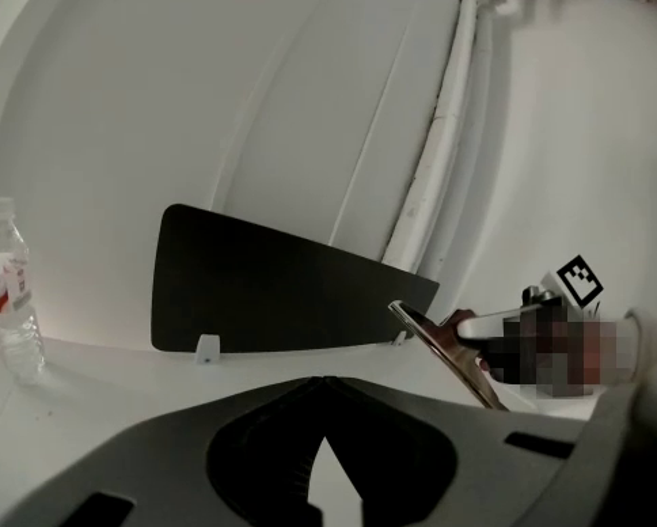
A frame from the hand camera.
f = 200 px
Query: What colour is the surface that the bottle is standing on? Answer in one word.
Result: White
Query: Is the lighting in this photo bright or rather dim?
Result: The lighting is rather dim and soft, leaving the pale areas looking greyish.
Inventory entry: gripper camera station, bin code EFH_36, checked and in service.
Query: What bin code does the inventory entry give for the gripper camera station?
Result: The entry gives the bin code EFH_36.
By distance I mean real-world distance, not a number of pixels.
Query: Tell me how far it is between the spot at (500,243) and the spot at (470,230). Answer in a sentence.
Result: My estimate is 5.9 inches.
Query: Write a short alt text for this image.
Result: A wide-angle view from above a gripper shows a dark panel standing on a white surface, with a clear plastic bottle at the left edge.
